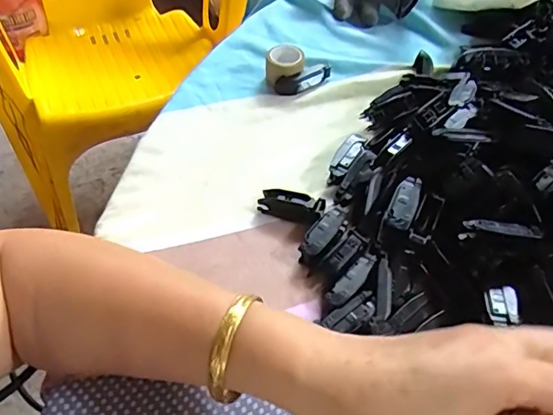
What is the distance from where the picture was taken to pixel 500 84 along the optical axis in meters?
0.427

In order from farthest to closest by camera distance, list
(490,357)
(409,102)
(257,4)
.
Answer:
(257,4) > (409,102) > (490,357)

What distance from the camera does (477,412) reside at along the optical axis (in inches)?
7.98

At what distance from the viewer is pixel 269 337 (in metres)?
0.231

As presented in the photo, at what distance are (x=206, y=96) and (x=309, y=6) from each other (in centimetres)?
17.6

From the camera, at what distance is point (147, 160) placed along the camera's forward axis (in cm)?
41.9

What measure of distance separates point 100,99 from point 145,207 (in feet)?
3.670

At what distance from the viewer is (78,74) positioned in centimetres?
134.5

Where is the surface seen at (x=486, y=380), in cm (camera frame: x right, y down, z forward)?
(8.2, 6.8, 20.0)

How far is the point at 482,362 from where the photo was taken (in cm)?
20.4

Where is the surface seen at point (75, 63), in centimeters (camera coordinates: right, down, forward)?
(-51.9, -37.1, 132.3)

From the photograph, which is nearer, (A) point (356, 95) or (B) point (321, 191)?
(B) point (321, 191)

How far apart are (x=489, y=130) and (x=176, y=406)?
0.285 meters

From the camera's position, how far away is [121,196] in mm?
392

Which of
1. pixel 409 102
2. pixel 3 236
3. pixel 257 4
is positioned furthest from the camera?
pixel 257 4

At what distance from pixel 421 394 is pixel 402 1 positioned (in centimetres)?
44.5

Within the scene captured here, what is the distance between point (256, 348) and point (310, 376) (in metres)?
0.028

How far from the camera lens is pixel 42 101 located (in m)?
1.360

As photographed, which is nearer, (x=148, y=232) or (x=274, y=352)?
(x=274, y=352)

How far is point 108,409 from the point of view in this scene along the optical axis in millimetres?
293

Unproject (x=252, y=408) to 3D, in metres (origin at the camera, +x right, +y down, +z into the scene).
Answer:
(-0.014, 0.116, 0.294)

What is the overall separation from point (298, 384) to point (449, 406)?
0.061m

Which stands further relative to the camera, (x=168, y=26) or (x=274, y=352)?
(x=168, y=26)
